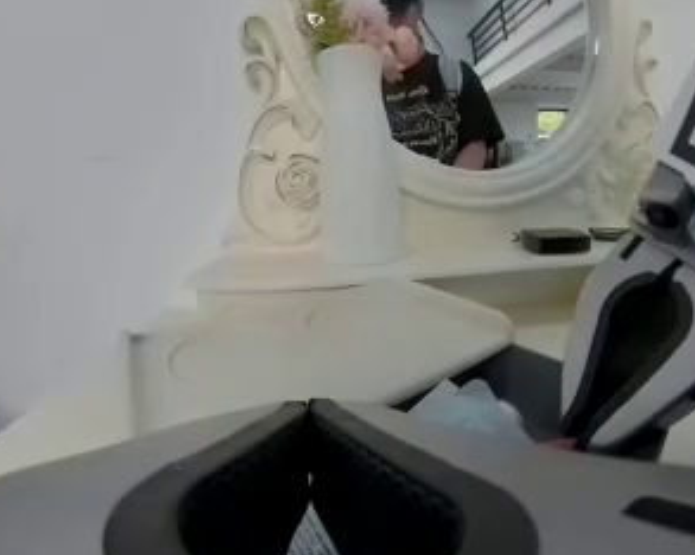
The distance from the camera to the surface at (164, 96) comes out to 16.9 inches.
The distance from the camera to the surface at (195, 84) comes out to 16.7 inches.
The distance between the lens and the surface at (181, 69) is 16.5 inches.
